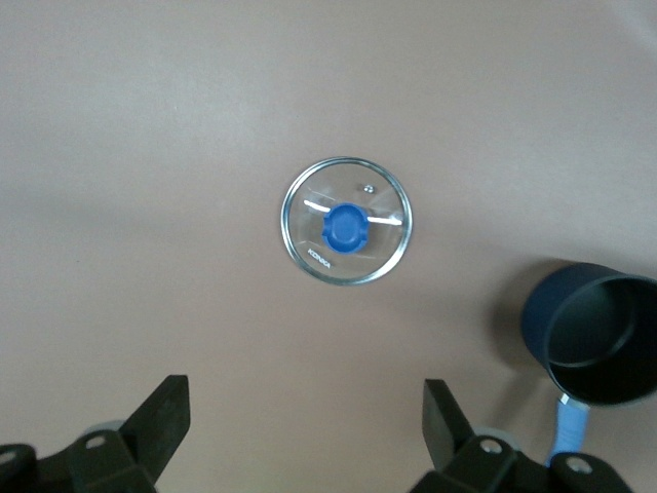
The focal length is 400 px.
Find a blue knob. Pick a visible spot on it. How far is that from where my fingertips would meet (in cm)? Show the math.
Where the fingertips would meet: at (306, 401), depth: about 16.4 cm
Blue knob: at (345, 221), depth: about 48.7 cm
Forward = object depth - fingertip depth = 48.7 - 16.4 = 32.3 cm
Right of the fingertips: about 2.7 cm
Down from the fingertips: about -9.8 cm
Total distance = sqrt(forward^2 + right^2 + down^2) = sqrt(32.3^2 + 2.7^2 + (-9.8)^2) = 33.9 cm
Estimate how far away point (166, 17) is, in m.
0.50
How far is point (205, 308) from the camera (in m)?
0.57
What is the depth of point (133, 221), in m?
0.55
